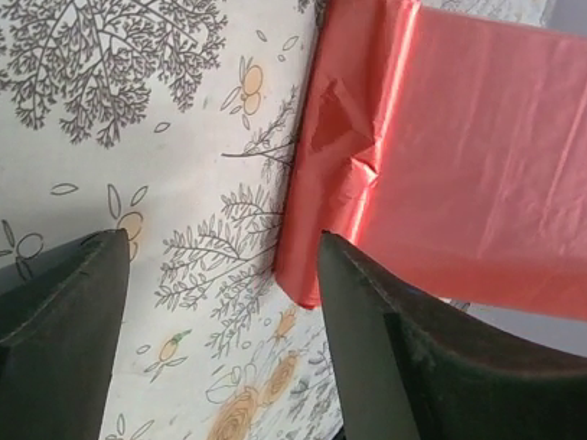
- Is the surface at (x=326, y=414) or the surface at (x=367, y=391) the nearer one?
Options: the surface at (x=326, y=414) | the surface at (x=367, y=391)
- the surface at (x=367, y=391)
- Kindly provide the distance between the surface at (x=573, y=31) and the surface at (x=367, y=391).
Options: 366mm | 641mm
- 641mm
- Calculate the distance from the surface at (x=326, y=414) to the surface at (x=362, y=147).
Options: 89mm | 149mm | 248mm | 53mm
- 248mm
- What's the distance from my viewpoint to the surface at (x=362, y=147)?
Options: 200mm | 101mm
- 200mm
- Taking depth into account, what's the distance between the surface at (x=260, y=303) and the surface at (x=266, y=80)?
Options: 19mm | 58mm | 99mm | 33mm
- 99mm
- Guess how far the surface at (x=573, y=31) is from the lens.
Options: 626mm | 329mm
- 626mm
